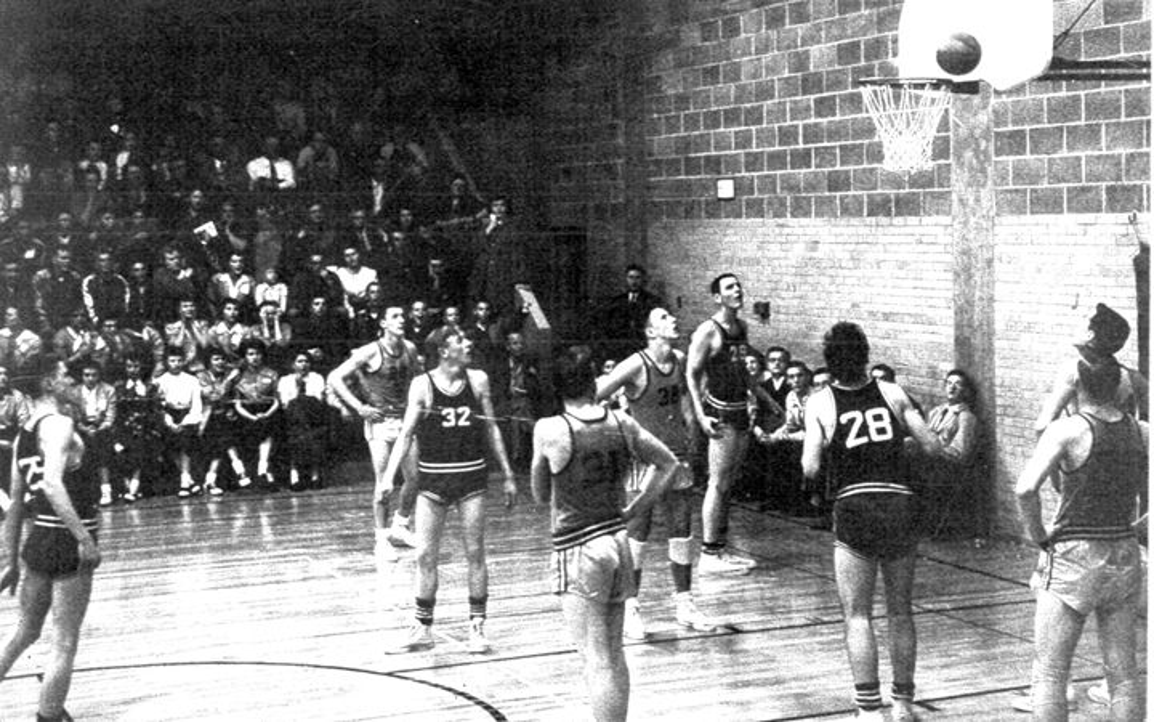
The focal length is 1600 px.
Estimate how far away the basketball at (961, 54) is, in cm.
763.7
